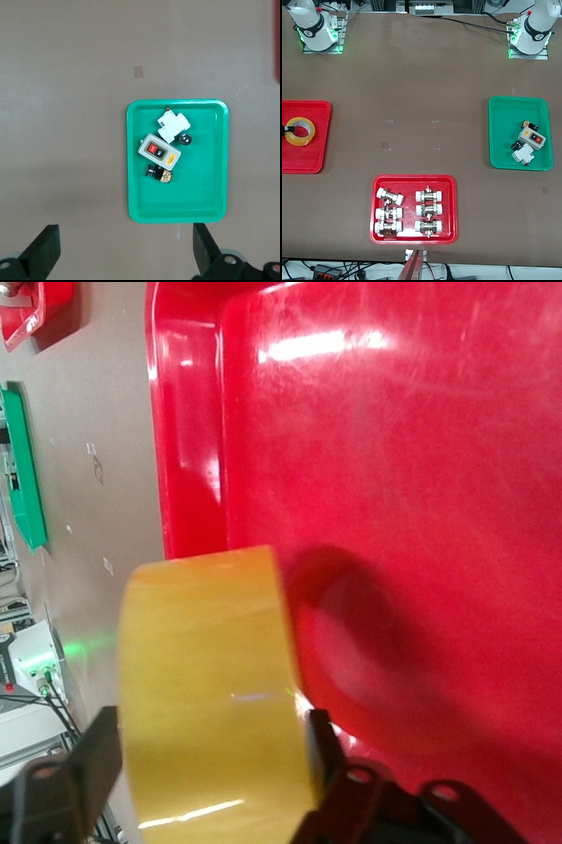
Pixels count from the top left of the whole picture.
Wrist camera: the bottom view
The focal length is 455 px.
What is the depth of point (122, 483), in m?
0.405
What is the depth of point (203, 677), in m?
0.129
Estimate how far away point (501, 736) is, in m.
0.134
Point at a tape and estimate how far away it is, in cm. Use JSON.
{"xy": [209, 669], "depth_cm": 13.0}
